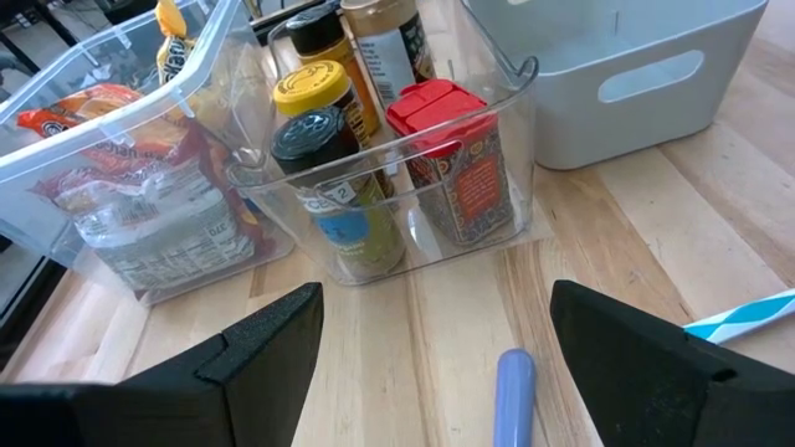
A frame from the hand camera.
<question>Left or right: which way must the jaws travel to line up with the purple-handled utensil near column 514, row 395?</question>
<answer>Right</answer>
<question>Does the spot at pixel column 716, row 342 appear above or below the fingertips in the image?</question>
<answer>Below</answer>
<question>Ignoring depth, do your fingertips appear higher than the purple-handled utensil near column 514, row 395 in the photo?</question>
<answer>Yes</answer>
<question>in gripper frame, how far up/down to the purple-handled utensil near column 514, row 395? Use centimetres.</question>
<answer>8.1 centimetres down</answer>
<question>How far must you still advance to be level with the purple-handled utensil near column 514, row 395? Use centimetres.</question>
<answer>5.2 centimetres</answer>
